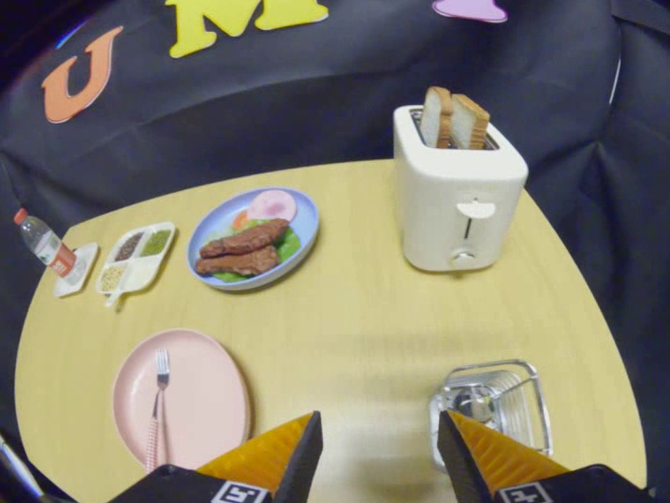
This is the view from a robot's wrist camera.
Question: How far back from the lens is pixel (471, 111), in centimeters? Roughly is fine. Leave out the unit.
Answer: 29

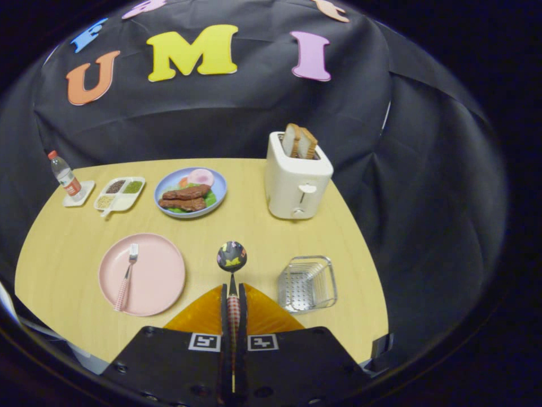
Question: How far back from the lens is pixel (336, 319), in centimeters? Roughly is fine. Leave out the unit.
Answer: 28

